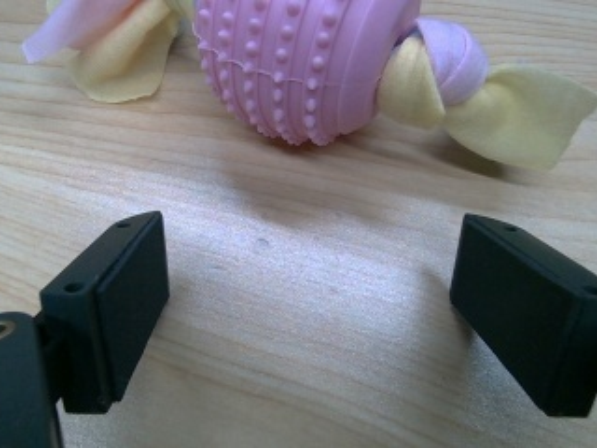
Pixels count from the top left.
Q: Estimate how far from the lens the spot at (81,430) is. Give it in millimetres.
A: 86 millimetres.
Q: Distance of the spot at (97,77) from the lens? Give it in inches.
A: 5.0 inches.
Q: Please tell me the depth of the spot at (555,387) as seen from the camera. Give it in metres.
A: 0.064 metres.
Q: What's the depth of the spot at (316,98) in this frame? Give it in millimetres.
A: 93 millimetres.
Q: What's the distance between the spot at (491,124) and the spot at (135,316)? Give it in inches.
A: 3.7 inches.
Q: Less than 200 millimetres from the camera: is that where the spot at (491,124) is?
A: Yes.
